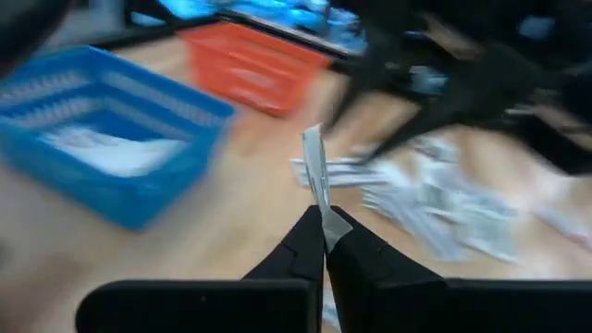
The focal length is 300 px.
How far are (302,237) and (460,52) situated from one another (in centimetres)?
10.9

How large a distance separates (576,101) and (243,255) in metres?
0.192

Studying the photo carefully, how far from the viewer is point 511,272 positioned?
0.248 metres

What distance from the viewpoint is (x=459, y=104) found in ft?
0.443

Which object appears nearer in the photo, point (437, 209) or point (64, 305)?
point (64, 305)

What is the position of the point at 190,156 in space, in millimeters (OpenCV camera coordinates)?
(-73, -8, 202)

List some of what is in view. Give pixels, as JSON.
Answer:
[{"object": "thin white packet", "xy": [315, 174]}]

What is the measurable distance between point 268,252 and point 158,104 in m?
0.158

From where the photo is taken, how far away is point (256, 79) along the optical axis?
1.096 ft

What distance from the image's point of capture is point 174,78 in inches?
14.74

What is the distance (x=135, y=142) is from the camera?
25.6cm

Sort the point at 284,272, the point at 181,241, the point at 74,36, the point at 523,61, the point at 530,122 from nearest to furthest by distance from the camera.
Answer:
the point at 284,272
the point at 523,61
the point at 530,122
the point at 181,241
the point at 74,36

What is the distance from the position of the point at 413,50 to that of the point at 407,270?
11.4cm

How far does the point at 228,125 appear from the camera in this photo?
232 millimetres

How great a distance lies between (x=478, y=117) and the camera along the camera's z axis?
5.37 inches

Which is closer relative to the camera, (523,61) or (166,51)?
(523,61)

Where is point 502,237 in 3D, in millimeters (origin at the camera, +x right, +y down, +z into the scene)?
(192, 64, 278)

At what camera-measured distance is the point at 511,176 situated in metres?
0.385
